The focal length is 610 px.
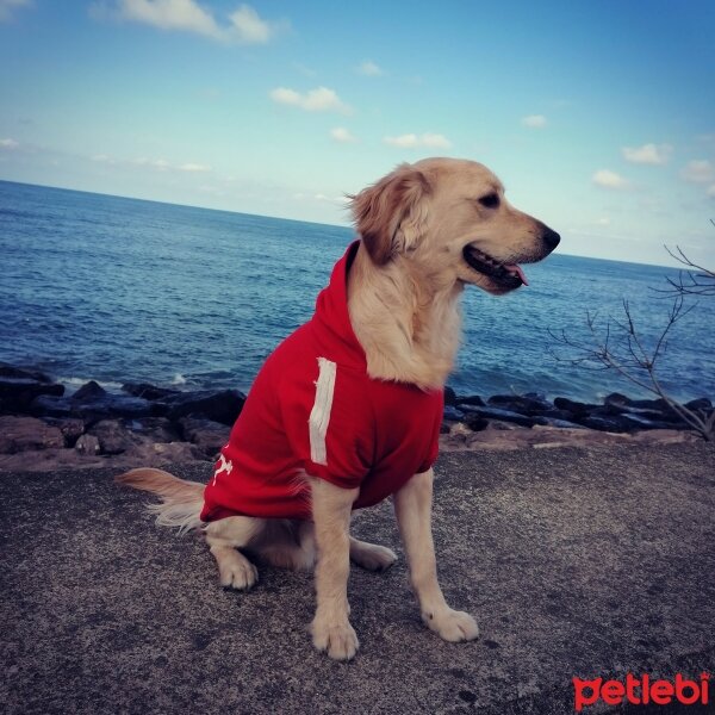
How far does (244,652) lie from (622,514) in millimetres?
2444

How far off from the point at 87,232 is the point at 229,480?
4942 cm

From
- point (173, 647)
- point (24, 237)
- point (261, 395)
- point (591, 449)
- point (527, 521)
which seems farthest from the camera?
point (24, 237)

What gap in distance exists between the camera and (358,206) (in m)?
2.46

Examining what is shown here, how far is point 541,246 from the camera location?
8.42 ft

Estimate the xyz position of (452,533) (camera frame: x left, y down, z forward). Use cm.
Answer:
(-49, 90, 310)

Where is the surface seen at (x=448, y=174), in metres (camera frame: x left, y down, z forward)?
(-0.39, -0.78, 2.59)

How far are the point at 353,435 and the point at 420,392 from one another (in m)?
0.30

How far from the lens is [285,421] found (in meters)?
2.25

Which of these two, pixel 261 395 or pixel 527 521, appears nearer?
pixel 261 395

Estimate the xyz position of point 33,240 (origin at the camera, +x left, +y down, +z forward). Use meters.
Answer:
(18.63, -6.76, 34.88)

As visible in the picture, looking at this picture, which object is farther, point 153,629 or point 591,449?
point 591,449

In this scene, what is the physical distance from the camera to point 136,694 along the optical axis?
185cm

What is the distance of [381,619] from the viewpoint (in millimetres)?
2393

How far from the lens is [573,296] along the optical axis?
157 feet

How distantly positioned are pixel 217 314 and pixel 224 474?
17924 mm

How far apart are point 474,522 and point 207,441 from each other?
3927 millimetres

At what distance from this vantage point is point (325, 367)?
218cm

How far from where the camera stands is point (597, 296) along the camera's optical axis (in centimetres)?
5097

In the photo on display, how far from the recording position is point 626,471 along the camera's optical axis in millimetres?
4207

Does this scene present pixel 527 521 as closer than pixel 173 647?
No

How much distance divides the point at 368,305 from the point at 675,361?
22144mm

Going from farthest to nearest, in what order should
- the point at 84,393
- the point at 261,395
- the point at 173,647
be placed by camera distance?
the point at 84,393 → the point at 261,395 → the point at 173,647
